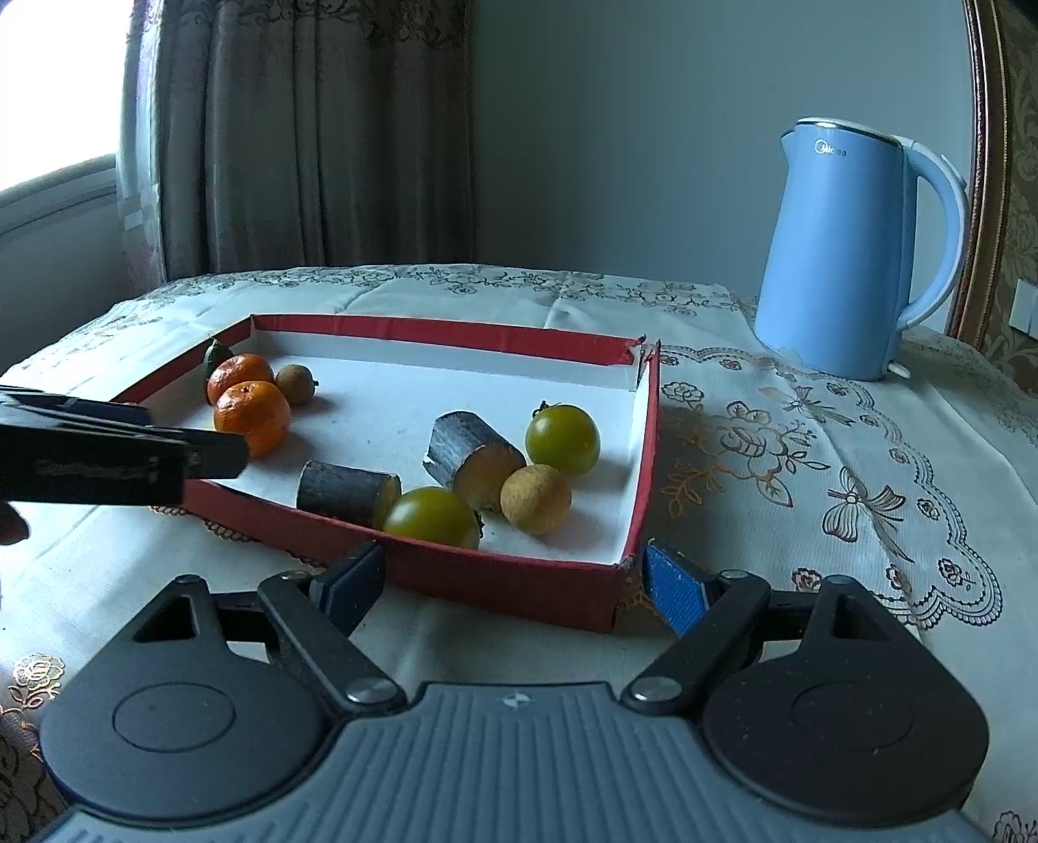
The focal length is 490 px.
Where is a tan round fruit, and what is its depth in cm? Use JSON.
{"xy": [535, 496], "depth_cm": 19.1}
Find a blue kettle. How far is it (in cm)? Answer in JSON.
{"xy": [834, 308], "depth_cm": 34.9}
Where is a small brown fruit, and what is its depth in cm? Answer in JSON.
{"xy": [297, 384], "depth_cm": 28.1}
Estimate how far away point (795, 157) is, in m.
0.346
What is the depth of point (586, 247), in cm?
116.9
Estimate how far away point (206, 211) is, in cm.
71.2
